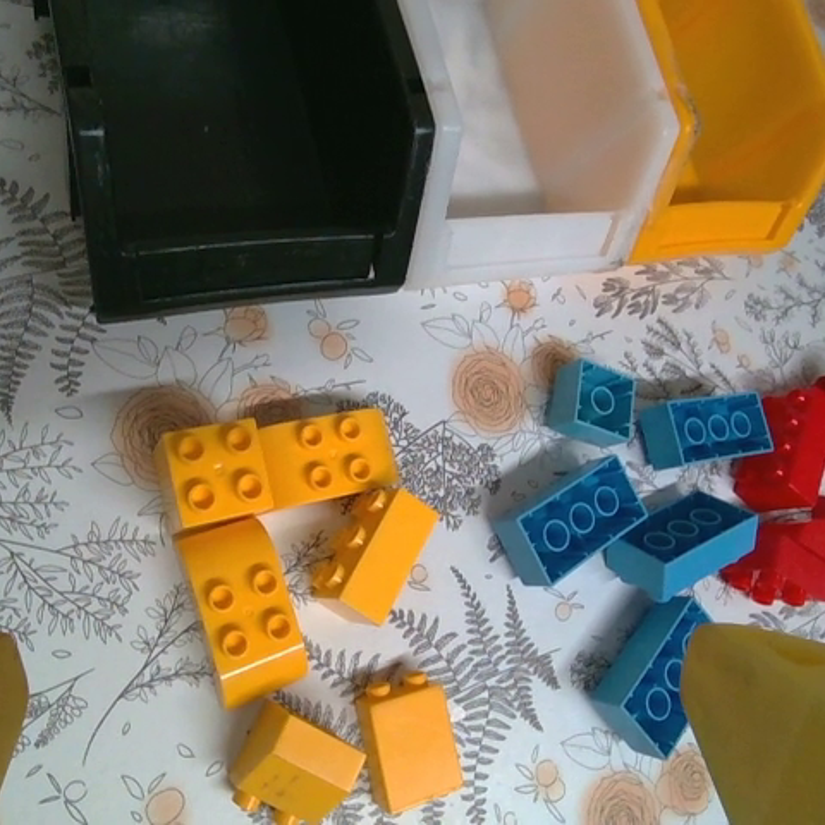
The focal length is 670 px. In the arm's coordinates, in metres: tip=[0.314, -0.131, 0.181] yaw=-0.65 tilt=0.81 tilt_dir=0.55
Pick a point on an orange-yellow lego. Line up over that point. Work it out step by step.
Orange-yellow lego: at (231, 562)
Where the gripper would land: (198, 631)
Gap right in the image ≈ 0.010 m
Gap up in the image ≈ 0.023 m
Image right, in the arm's axes = (cos(yaw), sin(yaw)) = (cos(-0.65), sin(-0.65)) = (0.796, -0.605)
Image up, in the arm's axes = (-sin(yaw), cos(yaw)) = (0.605, 0.796)
Move = gap right * image right + gap up * image up = 0.010 * (0.796, -0.605) + 0.023 * (0.605, 0.796) = (0.022, 0.012) m
Target = tip + move = (0.314, -0.131) + (0.022, 0.012) = (0.336, -0.119) m
Distance to move = sqrt(0.022^2 + 0.012^2) = 0.025 m
Lined up already (within 0.02 m)? 0.025 >= 0.02, so no
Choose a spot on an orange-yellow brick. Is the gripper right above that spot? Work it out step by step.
Orange-yellow brick: at (377, 550)
Where the gripper would land: (198, 631)
Gap right in the image ≈ 0.061 m
Gap up in the image ≈ 0.027 m
Image right, in the arm's axes = (cos(yaw), sin(yaw)) = (cos(-0.65), sin(-0.65)) = (0.796, -0.605)
Image up, in the arm's axes = (-sin(yaw), cos(yaw)) = (0.605, 0.796)
Move = gap right * image right + gap up * image up = 0.061 * (0.796, -0.605) + 0.027 * (0.605, 0.796) = (0.065, -0.015) m
Target = tip + move = (0.314, -0.131) + (0.065, -0.015) = (0.379, -0.146) m
Distance to move = sqrt(0.065^2 + (-0.015)^2) = 0.067 m
Lined up (within 0.02 m)? 0.067 >= 0.02, so no
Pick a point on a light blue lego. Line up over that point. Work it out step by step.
Light blue lego: at (636, 696)
Where the gripper would land: (198, 631)
Gap right in the image ≈ 0.185 m
Gap up in the image ≈ -0.030 m
Image right, in the arm's axes = (cos(yaw), sin(yaw)) = (cos(-0.65), sin(-0.65)) = (0.796, -0.605)
Image up, in the arm's axes = (-sin(yaw), cos(yaw)) = (0.605, 0.796)
Move = gap right * image right + gap up * image up = 0.185 * (0.796, -0.605) + (-0.030) * (0.605, 0.796) = (0.129, -0.136) m
Target = tip + move = (0.314, -0.131) + (0.129, -0.136) = (0.443, -0.267) m
Distance to move = sqrt(0.129^2 + (-0.136)^2) = 0.187 m
Lined up already (within 0.02 m)? 0.187 >= 0.02, so no
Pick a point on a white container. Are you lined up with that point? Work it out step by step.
White container: at (552, 110)
Where the gripper would land: (198, 631)
Gap right in the image ≈ 0.159 m
Gap up in the image ≈ 0.242 m
Image right, in the arm's axes = (cos(yaw), sin(yaw)) = (cos(-0.65), sin(-0.65)) = (0.796, -0.605)
Image up, in the arm's axes = (-sin(yaw), cos(yaw)) = (0.605, 0.796)
Move = gap right * image right + gap up * image up = 0.159 * (0.796, -0.605) + 0.242 * (0.605, 0.796) = (0.273, 0.096) m
Target = tip + move = (0.314, -0.131) + (0.273, 0.096) = (0.587, -0.035) m
Distance to move = sqrt(0.273^2 + 0.096^2) = 0.289 m
Lined up (within 0.02 m)? 0.289 >= 0.02, so no
